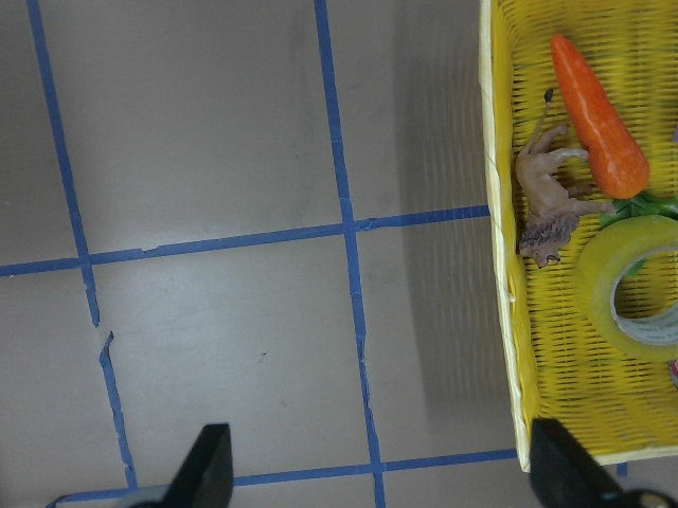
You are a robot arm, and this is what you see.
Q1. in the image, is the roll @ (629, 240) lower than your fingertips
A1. no

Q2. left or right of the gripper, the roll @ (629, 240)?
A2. right

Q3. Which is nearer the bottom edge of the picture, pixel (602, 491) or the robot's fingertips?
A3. pixel (602, 491)

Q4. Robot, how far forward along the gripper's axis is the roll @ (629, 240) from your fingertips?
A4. 22.6 centimetres

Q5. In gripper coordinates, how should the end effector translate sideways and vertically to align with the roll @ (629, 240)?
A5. 21.0 centimetres to the right, 4.3 centimetres up

